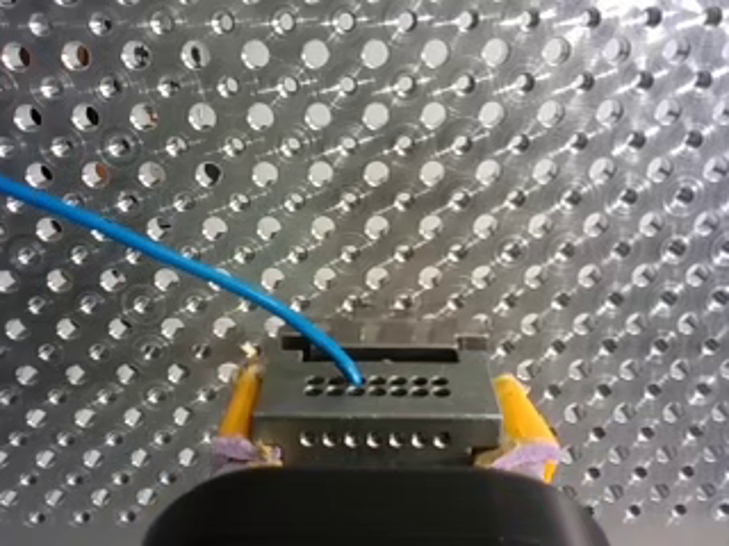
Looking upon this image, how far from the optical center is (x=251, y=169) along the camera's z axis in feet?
0.807

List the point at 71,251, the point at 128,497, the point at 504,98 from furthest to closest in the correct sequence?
the point at 128,497
the point at 71,251
the point at 504,98

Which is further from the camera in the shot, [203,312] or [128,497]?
[128,497]

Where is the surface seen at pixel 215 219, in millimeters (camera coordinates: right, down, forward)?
(-55, -20, 252)

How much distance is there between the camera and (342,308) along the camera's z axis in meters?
0.264

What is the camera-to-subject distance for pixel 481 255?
256 mm

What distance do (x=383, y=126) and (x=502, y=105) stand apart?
41 millimetres

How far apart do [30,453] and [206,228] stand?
0.128 m

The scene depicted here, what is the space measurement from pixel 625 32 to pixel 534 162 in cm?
5.0

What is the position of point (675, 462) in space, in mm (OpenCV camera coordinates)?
(131, 80, 287)

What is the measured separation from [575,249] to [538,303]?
0.081 ft

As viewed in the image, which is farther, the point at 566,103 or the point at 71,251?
the point at 71,251

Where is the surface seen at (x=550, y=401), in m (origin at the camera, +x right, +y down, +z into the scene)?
(0.076, 0.052, 0.277)

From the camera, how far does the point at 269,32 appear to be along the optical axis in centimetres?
23.1

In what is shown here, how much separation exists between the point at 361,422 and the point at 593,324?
159mm

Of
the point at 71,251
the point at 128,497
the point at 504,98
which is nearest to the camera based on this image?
the point at 504,98

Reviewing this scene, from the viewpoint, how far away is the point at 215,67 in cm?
23.4

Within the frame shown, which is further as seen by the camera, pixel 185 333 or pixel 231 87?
pixel 185 333

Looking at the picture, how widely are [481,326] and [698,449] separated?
0.356 ft

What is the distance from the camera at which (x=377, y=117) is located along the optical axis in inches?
9.42

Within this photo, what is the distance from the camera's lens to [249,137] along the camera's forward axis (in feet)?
0.795

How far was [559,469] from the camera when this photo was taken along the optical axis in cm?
28.9

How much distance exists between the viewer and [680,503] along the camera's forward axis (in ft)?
0.969
